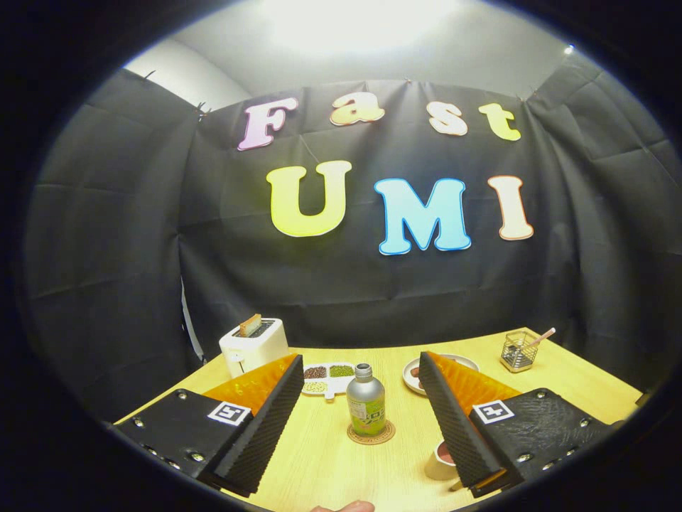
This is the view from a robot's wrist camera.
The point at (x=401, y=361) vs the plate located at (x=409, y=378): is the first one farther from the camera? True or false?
true

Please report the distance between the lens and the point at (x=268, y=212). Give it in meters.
approx. 0.814 m

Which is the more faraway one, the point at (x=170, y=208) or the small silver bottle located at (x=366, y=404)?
the point at (x=170, y=208)

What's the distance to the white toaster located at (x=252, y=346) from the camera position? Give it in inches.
approx. 17.9 in

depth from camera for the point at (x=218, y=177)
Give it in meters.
approx. 0.851 m

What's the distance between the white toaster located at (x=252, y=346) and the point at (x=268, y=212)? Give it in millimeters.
approx. 547 mm

